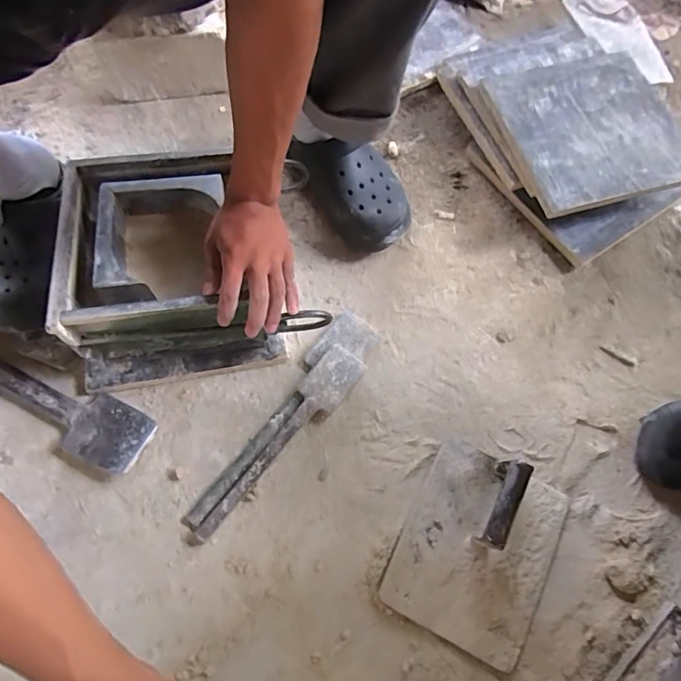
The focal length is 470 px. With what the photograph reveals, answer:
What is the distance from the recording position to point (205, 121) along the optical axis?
77.4cm

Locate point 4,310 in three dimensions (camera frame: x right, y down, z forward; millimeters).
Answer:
(-406, -36, 569)

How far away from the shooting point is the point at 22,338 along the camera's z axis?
604 mm

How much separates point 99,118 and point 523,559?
0.90 m

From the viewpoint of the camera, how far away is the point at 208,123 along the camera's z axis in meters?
0.77

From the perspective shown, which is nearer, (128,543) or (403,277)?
(128,543)

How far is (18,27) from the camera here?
0.42m

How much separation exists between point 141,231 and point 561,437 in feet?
1.97

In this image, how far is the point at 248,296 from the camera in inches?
19.84

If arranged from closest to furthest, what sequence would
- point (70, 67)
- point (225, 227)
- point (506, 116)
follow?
1. point (225, 227)
2. point (506, 116)
3. point (70, 67)

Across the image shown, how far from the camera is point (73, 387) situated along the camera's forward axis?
0.61 meters

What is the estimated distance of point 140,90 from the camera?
76.3cm

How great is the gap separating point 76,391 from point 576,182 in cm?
71.3

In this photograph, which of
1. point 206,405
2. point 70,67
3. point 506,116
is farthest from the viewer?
point 70,67

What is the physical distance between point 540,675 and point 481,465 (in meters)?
0.23

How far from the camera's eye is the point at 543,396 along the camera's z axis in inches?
24.69

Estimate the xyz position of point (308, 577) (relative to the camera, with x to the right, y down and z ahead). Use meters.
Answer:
(-0.037, 0.271, 0.539)

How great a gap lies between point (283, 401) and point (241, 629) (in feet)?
0.84

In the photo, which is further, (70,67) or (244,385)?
(70,67)

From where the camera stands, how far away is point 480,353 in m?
0.64

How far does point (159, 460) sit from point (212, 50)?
601mm

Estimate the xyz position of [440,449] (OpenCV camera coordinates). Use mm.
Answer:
(126, 137, 595)

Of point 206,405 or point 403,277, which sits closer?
point 206,405
